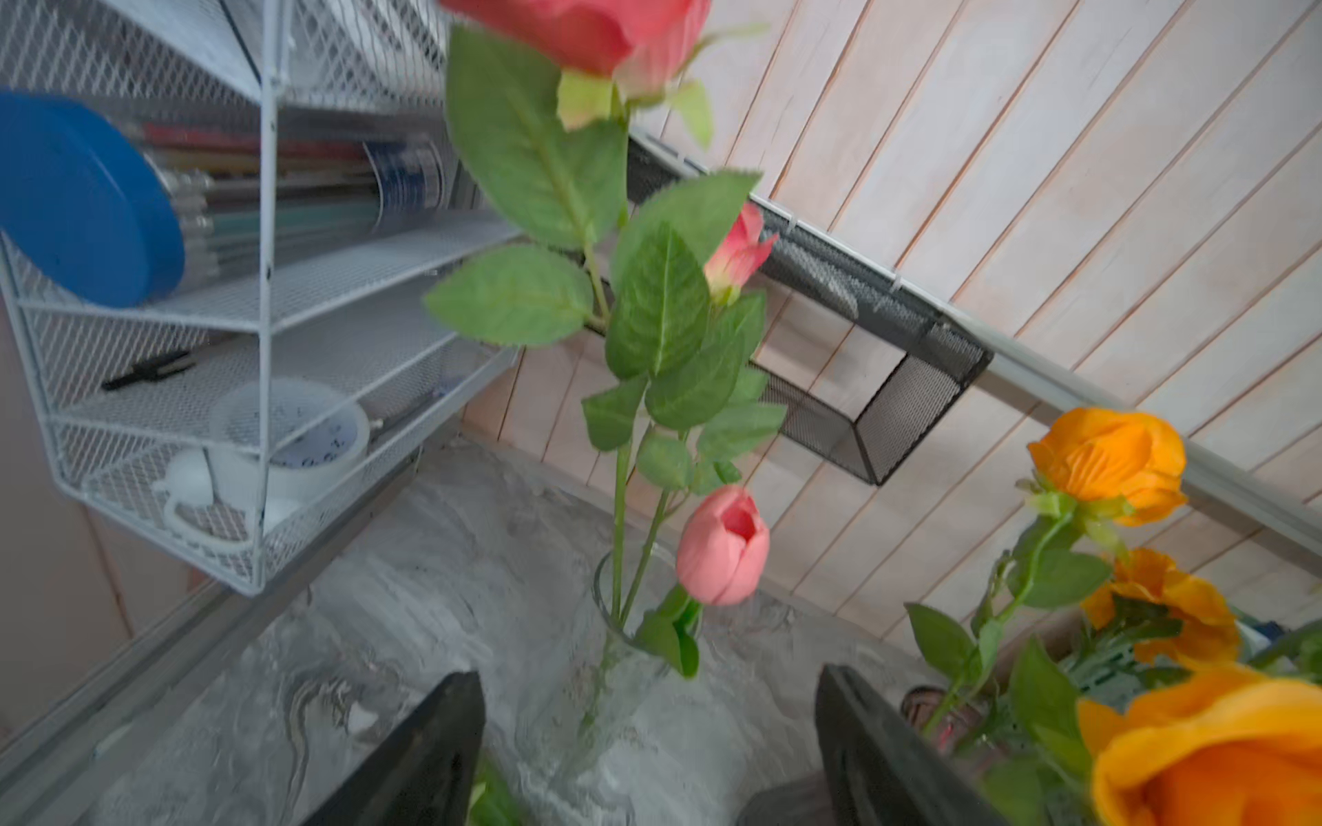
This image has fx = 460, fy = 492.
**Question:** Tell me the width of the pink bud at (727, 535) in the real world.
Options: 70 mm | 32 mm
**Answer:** 32 mm

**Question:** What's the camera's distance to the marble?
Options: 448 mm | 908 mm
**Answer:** 448 mm

